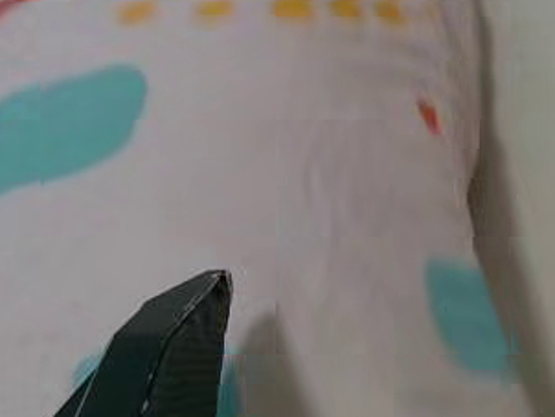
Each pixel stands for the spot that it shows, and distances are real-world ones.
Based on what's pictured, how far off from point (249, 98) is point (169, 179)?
0.035m

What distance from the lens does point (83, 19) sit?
0.223 m

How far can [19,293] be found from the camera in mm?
145

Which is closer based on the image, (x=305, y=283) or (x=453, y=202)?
(x=305, y=283)

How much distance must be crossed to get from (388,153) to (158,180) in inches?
2.18

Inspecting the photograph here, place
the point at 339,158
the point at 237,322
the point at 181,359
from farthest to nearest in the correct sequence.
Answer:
the point at 339,158 → the point at 237,322 → the point at 181,359

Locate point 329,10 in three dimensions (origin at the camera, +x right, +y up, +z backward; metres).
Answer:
(0.016, 0.060, -0.223)

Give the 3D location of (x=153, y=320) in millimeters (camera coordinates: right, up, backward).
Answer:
(-15, -14, -95)

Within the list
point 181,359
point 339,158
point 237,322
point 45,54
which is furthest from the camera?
point 45,54

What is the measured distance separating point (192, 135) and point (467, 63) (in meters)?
0.166

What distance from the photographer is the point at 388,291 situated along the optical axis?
14.3 cm

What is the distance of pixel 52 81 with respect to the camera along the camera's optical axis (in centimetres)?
19.6

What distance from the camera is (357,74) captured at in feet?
0.663

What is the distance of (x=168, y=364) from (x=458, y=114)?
0.173 meters

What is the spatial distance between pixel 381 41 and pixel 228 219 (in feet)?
0.321

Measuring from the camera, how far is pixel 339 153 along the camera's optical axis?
167 millimetres

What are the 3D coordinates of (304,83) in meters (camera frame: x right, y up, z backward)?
(0.007, 0.032, -0.193)

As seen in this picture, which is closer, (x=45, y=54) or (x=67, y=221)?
(x=67, y=221)

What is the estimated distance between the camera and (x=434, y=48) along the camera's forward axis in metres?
0.236

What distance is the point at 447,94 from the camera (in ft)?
0.742

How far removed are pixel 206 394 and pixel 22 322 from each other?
0.176ft

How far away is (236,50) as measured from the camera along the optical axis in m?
0.197

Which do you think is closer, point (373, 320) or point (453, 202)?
point (373, 320)
